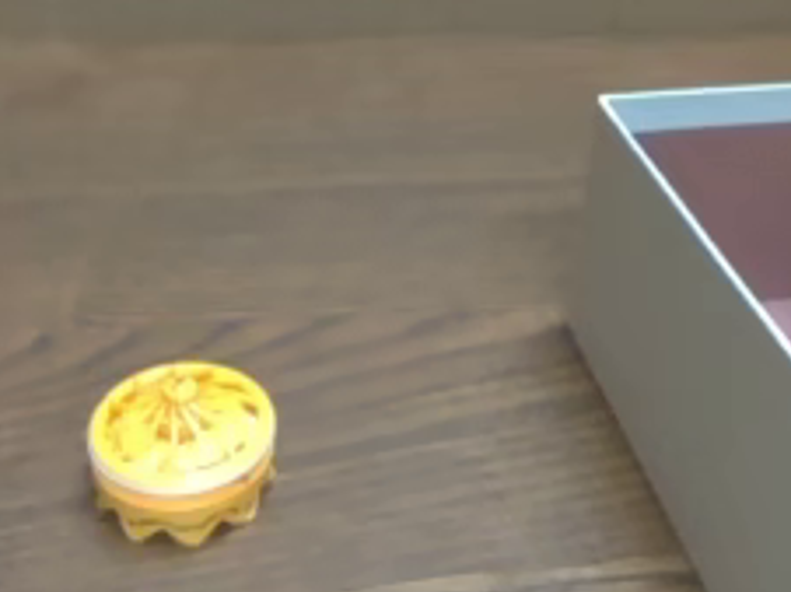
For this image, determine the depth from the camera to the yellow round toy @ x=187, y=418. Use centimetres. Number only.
31.8

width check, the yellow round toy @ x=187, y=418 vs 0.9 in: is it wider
Yes.

